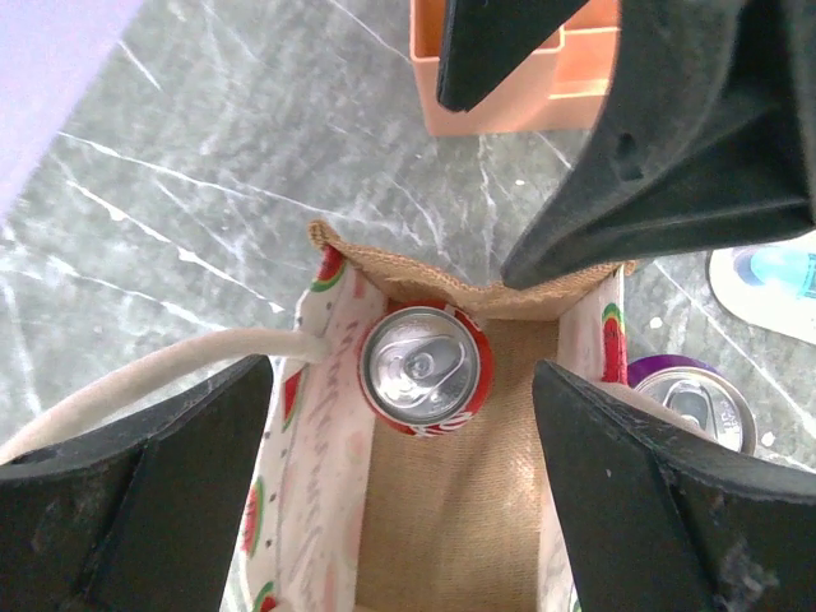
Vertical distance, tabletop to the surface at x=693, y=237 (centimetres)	21.0
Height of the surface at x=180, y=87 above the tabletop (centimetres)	0.0
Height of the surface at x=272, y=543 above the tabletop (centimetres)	13.0
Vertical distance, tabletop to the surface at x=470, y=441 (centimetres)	0.0
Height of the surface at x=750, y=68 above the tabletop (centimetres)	26.5
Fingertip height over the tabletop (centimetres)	19.1
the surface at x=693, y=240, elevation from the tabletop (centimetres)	20.9
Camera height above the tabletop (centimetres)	34.0
